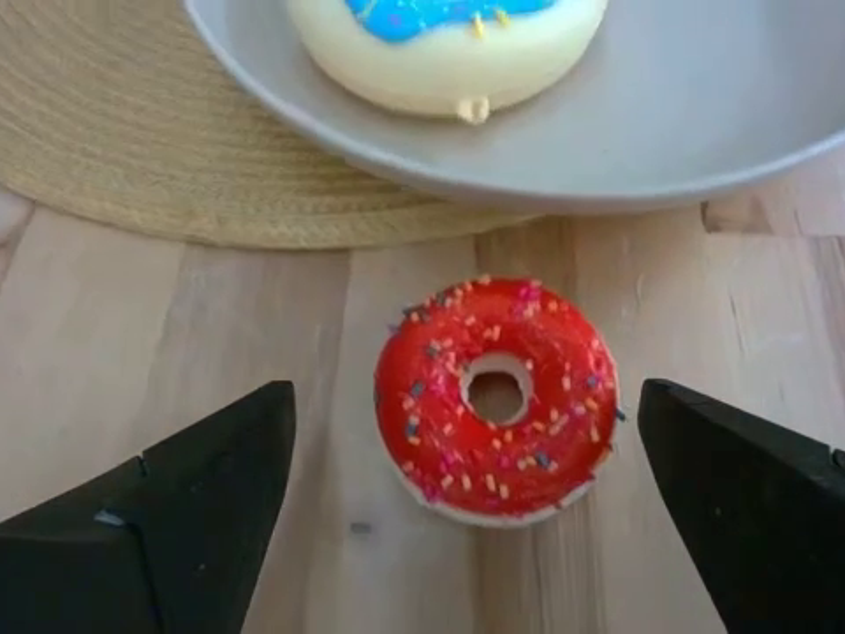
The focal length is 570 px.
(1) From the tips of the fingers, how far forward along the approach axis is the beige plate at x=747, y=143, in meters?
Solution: Roughly 0.04 meters.
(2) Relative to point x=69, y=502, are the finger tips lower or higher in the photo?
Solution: Higher.
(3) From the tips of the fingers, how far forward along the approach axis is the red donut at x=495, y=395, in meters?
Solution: Roughly 0.01 meters.
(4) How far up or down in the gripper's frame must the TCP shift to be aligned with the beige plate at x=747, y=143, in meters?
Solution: 0.05 meters up.
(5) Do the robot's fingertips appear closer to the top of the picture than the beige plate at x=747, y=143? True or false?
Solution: False.
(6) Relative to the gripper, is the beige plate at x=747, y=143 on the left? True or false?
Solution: False
